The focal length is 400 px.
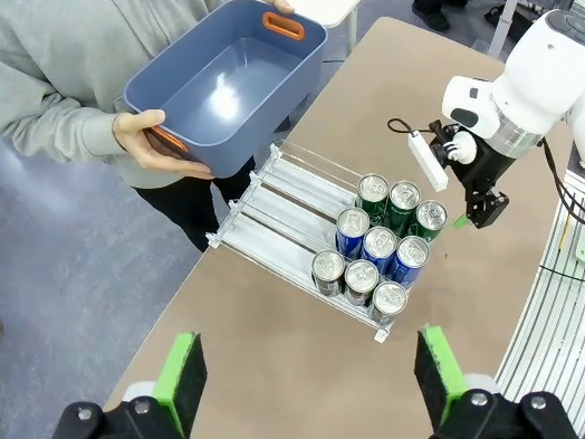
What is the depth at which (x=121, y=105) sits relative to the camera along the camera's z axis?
0.613 m

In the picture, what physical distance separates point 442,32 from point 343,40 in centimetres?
63.3

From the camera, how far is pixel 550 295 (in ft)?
2.599

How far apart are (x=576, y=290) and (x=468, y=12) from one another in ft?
7.158

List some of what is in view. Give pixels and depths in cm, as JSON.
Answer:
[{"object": "table", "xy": [309, 380], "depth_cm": 66.4}]

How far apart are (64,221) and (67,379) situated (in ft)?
2.641

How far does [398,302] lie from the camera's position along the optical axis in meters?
0.580

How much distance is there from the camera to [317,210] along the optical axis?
0.783 meters

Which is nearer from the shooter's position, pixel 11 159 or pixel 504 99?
pixel 504 99

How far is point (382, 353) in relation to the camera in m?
0.669

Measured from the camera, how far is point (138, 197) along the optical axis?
6.201 feet

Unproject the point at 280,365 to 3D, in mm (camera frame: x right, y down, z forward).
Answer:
(-22, 258, 679)

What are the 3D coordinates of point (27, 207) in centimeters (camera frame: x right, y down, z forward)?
(-151.2, -6.2, 194.6)

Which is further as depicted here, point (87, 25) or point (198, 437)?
point (198, 437)

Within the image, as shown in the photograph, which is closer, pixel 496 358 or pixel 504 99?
pixel 504 99

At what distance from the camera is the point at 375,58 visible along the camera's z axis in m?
0.931

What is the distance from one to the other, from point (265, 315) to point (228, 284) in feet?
0.305

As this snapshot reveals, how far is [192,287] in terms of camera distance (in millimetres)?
750
